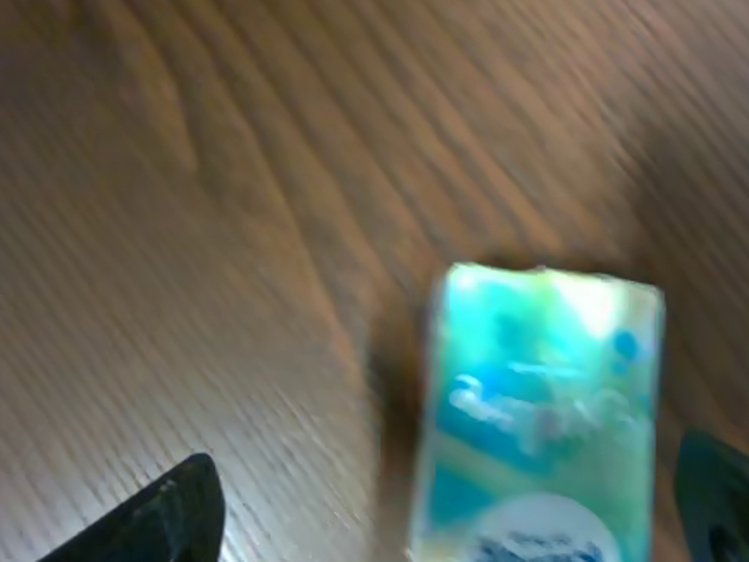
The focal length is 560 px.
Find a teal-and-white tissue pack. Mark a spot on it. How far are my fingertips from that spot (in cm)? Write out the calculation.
Where the fingertips would meet: pixel (429, 492), depth ≈ 9.5 cm
Teal-and-white tissue pack: pixel (532, 504), depth ≈ 12.0 cm
Forward = object depth − fingertip depth = 12.0 − 9.5 = 2.5 cm
Right of the fingertips ≈ 2.2 cm
Down from the fingertips ≈ 1.2 cm
Total distance = √(forward² + right² + down²) = √(2.5² + 2.2² + 1.2²) = 3.5 cm
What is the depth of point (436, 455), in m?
0.122
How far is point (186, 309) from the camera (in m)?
0.150
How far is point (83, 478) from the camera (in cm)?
14.2
